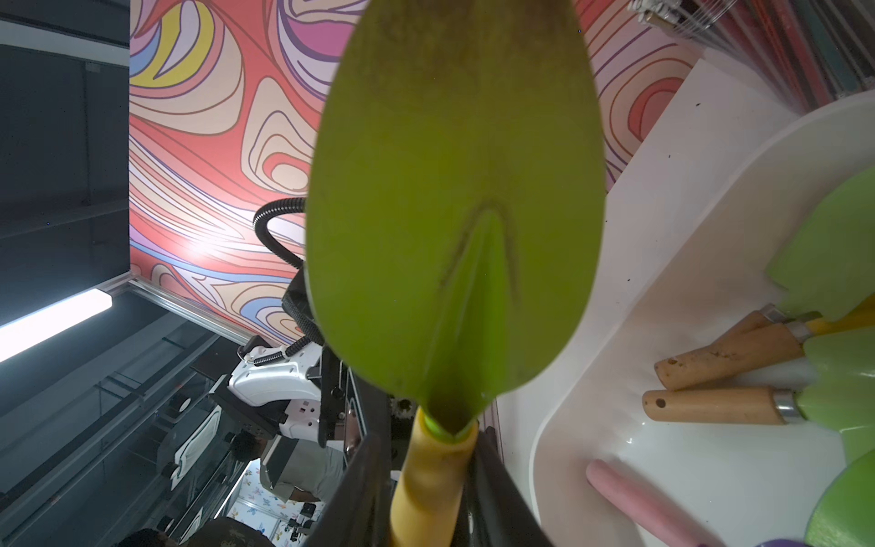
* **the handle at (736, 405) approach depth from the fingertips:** 3.6 inches
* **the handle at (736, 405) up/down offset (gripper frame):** 3.3 inches down
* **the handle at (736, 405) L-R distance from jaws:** 8.5 inches right
